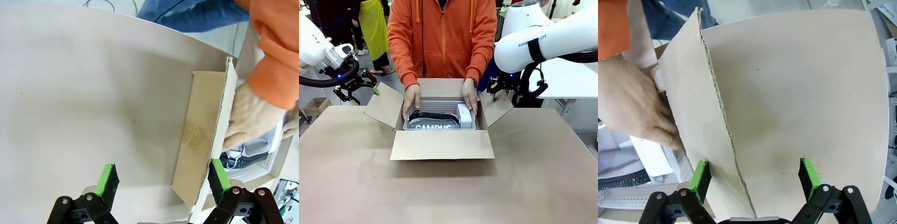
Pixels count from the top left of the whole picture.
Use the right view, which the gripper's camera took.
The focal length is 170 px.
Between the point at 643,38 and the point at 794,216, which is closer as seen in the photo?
the point at 643,38

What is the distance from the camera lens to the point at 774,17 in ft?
0.871

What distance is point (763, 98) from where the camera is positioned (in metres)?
0.294

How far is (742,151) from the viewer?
312mm

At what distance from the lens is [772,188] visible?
1.088ft

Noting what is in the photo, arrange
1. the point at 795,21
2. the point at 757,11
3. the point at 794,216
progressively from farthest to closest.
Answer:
the point at 757,11 → the point at 794,216 → the point at 795,21

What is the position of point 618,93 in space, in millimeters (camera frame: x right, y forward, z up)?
(-143, 146, 25)

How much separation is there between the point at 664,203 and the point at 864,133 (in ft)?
1.278

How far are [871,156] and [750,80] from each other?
13.54 inches

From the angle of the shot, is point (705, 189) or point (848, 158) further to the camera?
point (848, 158)

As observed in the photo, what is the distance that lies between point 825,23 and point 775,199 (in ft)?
1.246

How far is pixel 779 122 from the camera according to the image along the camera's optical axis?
30.3cm

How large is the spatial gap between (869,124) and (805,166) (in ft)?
0.981

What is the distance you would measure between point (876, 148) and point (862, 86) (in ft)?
0.538

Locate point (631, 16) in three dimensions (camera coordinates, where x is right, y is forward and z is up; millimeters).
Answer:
(-150, 151, 129)

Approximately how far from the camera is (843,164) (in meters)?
0.329

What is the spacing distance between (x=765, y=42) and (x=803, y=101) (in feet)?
0.408

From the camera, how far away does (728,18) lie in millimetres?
1035

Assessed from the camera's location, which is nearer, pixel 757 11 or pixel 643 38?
pixel 643 38

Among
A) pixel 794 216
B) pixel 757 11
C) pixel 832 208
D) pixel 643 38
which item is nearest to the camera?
pixel 832 208

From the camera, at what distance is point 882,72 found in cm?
29.0

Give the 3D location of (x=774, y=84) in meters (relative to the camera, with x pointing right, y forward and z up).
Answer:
(0.047, 0.290, 0.056)

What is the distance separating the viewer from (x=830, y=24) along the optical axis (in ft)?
0.881
